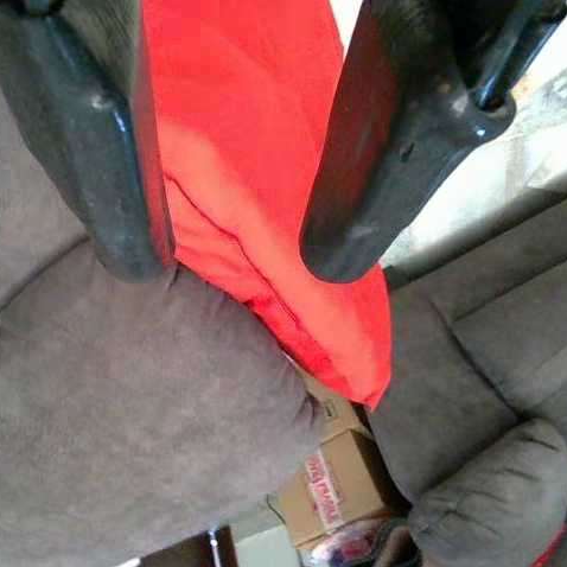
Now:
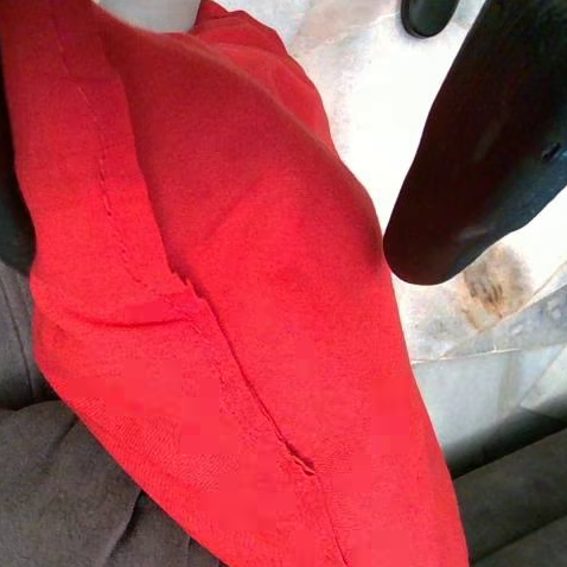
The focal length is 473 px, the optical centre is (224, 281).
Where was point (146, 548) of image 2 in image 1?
[182, 288]
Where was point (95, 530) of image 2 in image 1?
[158, 283]
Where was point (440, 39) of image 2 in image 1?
out of view
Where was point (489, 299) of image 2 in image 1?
hidden
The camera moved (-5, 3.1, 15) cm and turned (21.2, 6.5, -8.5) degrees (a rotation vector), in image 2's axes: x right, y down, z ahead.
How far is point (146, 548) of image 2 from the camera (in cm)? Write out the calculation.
Same point in image 1: (182, 288)
Lens distortion: small
Corrected for the turn = (182, 288) rotated by (-21.2, -6.5, 8.5) degrees = (107, 462)
Disparity in y = 462 - 548 = -86 px
Pixels from centre = 462 - 281 = 181 px
Depth = (focal length * move down - pixels from centre * move ahead) / disparity = (473 * 3.1 - 181 * 15) / (-86) = (1466.3 - 2715) / (-86) = -1248.7 / (-86) = 14.5 cm
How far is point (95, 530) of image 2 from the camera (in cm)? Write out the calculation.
Same point in image 1: (158, 283)
Lens distortion: small
Corrected for the turn = (158, 283) rotated by (-21.2, -6.5, 8.5) degrees = (82, 453)
Disparity in y = 453 - 530 = -77 px
Pixels from centre = 453 - 281 = 172 px
Depth = (focal length * move down - pixels from centre * move ahead) / disparity = (473 * 3.1 - 172 * 15) / (-77) = (1466.3 - 2580) / (-77) = -1113.7 / (-77) = 14.5 cm
